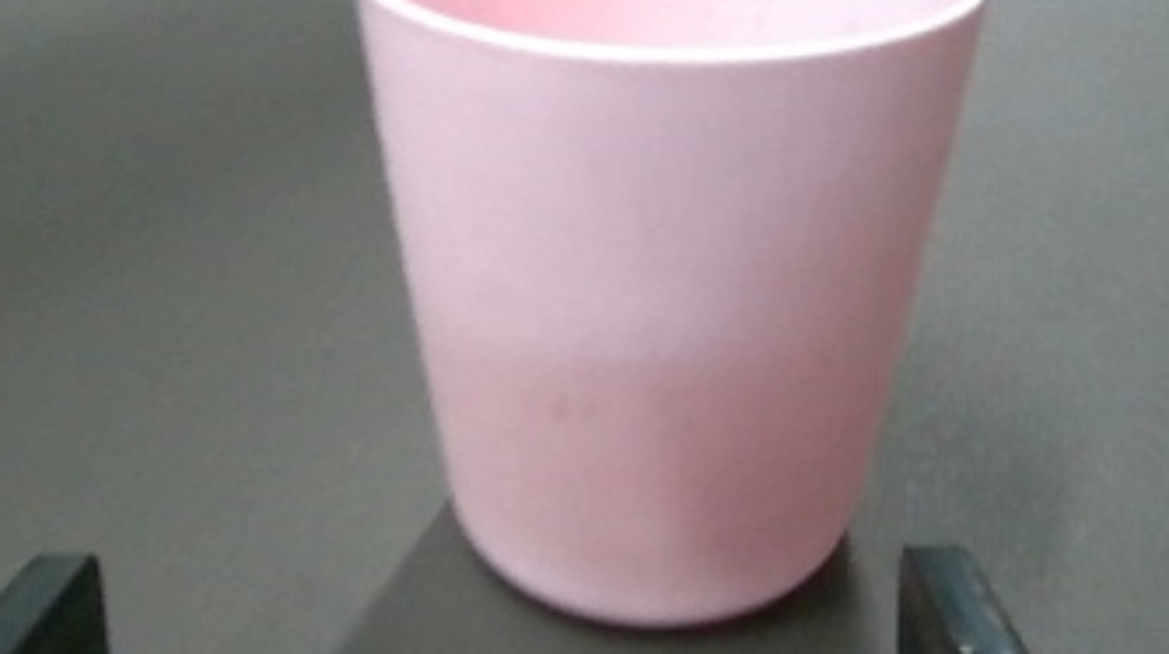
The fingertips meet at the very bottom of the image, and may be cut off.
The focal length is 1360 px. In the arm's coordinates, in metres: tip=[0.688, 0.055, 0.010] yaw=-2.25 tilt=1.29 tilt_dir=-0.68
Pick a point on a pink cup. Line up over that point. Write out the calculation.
Pink cup: pixel (666, 96)
Going straight down, the gripper lands at: (510, 643)
Error right in the image ≈ 0.018 m
Error up in the image ≈ -0.009 m (measured in the arm's xy plane; from this camera angle, the point appears above the landing spot)
Image right, in the arm's axes = (cos(yaw), sin(yaw)) = (cos(-2.25), sin(-2.25)) = (-0.628, -0.778)
Image up, in the arm's axes = (-sin(yaw), cos(yaw)) = (0.778, -0.628)
Move = error right · image right + error up · image up = 0.018 · (-0.628, -0.778) + (-0.009) · (0.778, -0.628) = (-0.018, -0.008) m
New position = tip + move = (0.688, 0.055) + (-0.018, -0.008) = (0.670, 0.047) m
Distance to move = √((-0.018)² + (-0.008)²) = 0.01970 m
Lined up before moving (within 0.02 m)? 0.01970 < 0.02, so yes
